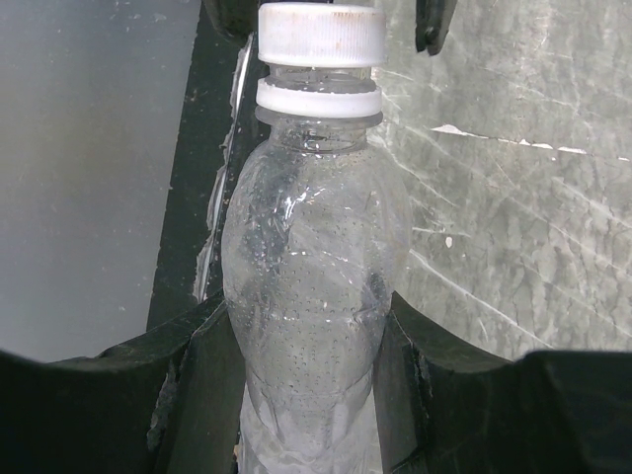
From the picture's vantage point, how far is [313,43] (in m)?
0.080

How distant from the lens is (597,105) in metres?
0.278

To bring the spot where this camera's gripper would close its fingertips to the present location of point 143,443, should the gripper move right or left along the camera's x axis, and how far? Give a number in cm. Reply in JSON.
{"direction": "left", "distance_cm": 2.5}

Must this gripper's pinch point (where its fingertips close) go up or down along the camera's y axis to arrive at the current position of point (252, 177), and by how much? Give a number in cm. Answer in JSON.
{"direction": "up", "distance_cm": 3.3}

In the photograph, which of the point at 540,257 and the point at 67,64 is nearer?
the point at 540,257

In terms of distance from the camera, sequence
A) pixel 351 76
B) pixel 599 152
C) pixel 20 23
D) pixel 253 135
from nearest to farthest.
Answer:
pixel 351 76 → pixel 599 152 → pixel 253 135 → pixel 20 23

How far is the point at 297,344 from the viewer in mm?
96

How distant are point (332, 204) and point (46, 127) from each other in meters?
0.428

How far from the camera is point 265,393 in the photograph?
0.349ft

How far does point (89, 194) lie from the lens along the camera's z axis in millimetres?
381

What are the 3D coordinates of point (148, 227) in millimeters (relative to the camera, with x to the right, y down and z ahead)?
(-165, -7, 365)

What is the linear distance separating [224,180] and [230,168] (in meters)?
0.012

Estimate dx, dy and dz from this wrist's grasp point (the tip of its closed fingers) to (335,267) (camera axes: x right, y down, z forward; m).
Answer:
(0.008, -0.011, -0.057)

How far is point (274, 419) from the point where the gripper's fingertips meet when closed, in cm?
5.3

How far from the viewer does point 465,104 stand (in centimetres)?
29.9

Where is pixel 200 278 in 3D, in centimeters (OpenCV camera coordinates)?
(-11.1, 4.0, 35.3)

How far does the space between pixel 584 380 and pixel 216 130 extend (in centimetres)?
35.0

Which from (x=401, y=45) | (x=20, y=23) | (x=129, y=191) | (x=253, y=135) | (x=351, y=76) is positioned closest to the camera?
(x=351, y=76)

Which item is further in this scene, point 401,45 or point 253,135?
point 253,135

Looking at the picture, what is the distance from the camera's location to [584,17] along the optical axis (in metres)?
0.279

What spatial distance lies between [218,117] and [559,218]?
29.0 centimetres

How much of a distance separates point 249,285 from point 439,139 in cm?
25.1

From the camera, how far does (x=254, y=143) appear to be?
1.113ft

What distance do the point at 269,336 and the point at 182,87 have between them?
32.3 cm

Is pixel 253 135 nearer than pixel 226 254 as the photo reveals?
No

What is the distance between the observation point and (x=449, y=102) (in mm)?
302

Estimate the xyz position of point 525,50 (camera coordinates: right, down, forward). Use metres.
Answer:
(0.152, -0.138, 0.288)
